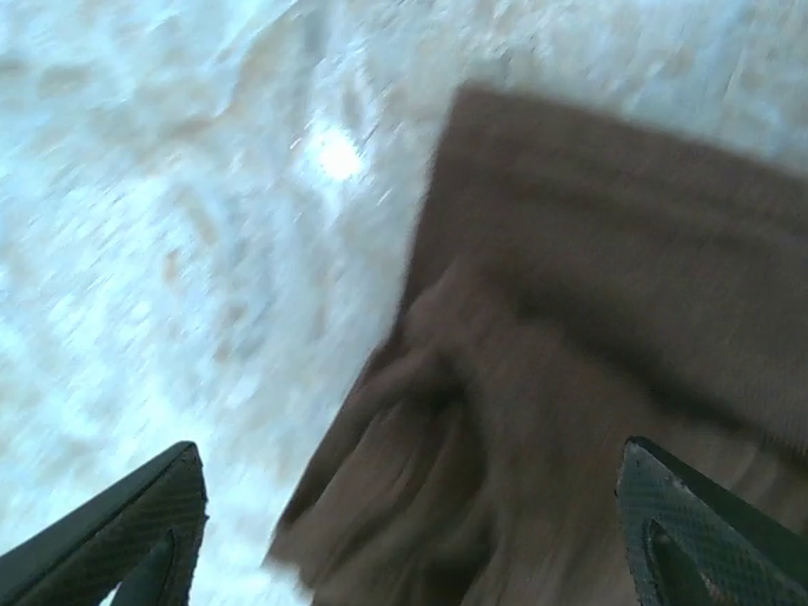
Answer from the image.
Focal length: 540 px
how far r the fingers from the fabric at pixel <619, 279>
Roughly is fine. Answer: 9 centimetres.
